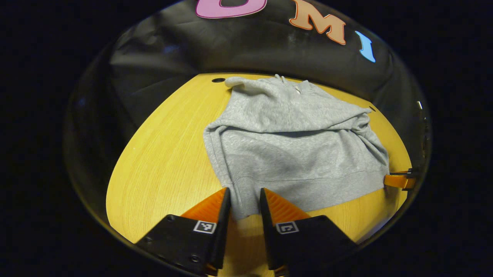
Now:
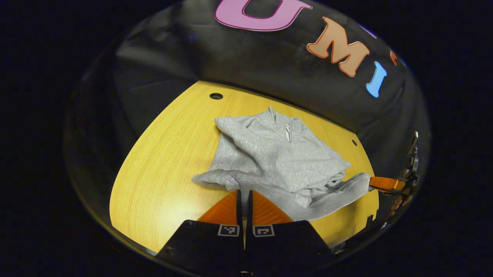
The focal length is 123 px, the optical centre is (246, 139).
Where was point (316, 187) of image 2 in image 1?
[344, 128]
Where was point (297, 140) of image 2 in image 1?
[309, 94]
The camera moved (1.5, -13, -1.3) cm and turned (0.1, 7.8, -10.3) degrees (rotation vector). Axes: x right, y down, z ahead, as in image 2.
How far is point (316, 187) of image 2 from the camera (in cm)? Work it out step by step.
Same point in image 1: (344, 128)
Lens distortion: too large to triangulate
Estimated depth ≈ 25.1 cm
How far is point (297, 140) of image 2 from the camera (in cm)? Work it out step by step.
Same point in image 1: (309, 94)
Lens distortion: too large to triangulate
Estimated depth ≈ 36.8 cm
